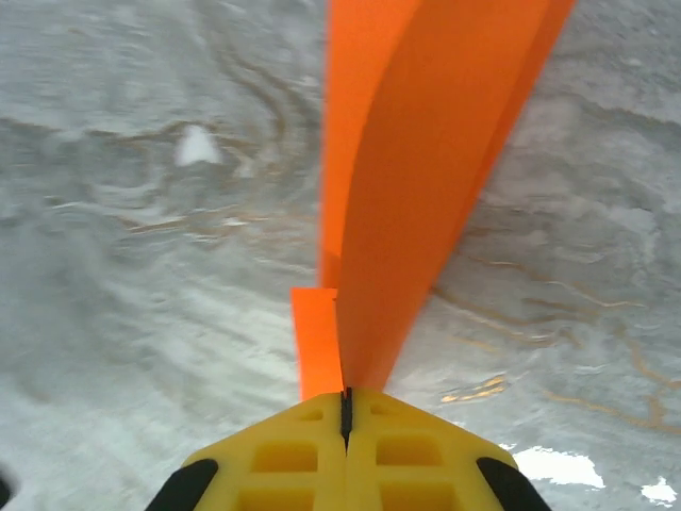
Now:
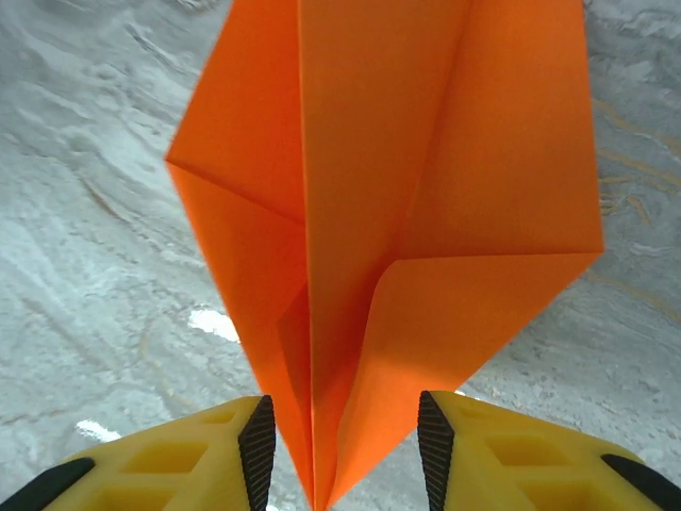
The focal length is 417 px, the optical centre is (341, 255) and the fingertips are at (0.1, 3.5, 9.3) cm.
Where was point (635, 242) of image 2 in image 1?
[579, 364]
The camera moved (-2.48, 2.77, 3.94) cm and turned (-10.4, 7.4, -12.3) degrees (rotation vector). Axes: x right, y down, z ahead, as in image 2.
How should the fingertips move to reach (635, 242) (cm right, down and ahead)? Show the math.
In image 1: (579, 364)
Lens distortion: small
Without the rotation = (579, 364) rotated by (10.4, -7.4, 12.3) degrees = (487, 320)
Shift in x = 487 − 635 = -148 px
Pixels from centre = 487 − 341 = 146 px
Depth = (focal length × move right − pixels from centre × move ahead) / shift = (417 × (-2.48) − 146 × 3.94) / (-148) = (-1034.16 − 575.24) / (-148) = -1609.4 / (-148) = 10.9 cm
Right of the camera = (x − centre x) × depth / focal length = (635 − 341) × 10.9 / 417 = 7.7 cm
Down from the camera = (y − centre y) × depth / focal length = (242 − 255) × 10.9 / 417 = -0.3 cm
Offset = (right, down, depth) − fingertips = (7.7, -0.3, 10.9) − (0.1, 3.5, 9.3) = (7.6, -3.8, 1.6) cm
If I closed now, would that point be between the fingertips? no
